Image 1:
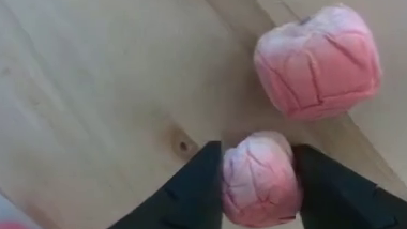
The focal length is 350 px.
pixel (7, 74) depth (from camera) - 12.6 centimetres
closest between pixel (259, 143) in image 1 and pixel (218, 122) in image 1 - Pixel (259, 143) in image 1
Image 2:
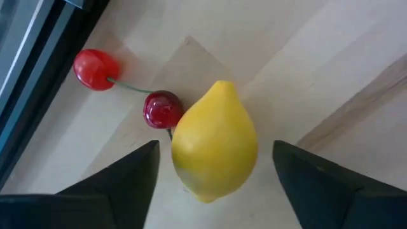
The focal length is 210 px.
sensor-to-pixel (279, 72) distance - 11.1 centimetres
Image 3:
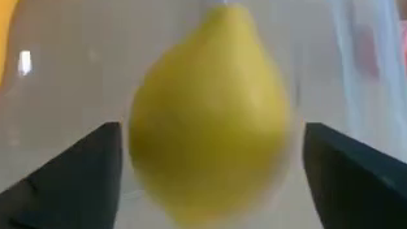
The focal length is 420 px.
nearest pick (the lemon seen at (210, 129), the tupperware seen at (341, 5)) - The lemon
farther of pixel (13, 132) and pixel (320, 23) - Pixel (320, 23)
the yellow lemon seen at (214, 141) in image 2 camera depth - 8.5 centimetres
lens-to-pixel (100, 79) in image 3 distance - 16.9 centimetres
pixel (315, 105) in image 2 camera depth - 11.0 centimetres
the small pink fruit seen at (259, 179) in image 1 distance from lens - 9.2 centimetres
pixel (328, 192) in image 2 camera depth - 6.9 centimetres
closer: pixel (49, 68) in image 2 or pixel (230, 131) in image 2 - Pixel (230, 131) in image 2
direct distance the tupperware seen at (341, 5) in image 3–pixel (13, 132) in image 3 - 15.3 centimetres
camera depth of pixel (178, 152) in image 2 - 9.1 centimetres
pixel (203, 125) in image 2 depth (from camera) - 8.8 centimetres
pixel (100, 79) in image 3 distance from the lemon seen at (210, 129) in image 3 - 7.7 centimetres
